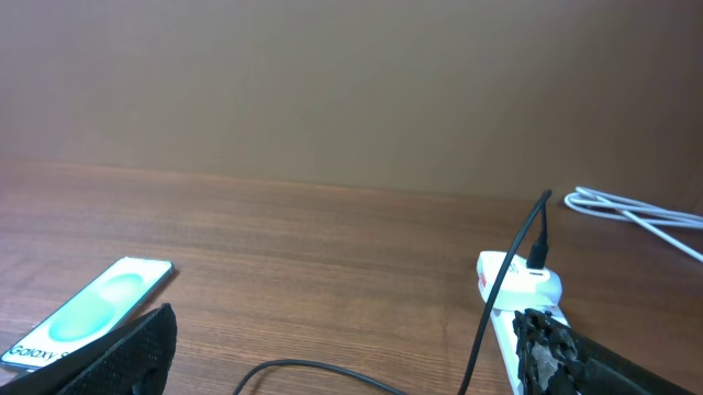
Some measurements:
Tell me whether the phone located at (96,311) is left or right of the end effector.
Left.
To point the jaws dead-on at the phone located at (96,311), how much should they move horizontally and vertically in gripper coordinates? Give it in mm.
Left by 238 millimeters, down by 165 millimeters.
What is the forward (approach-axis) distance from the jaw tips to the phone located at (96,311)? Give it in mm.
Approximately 184 millimeters.
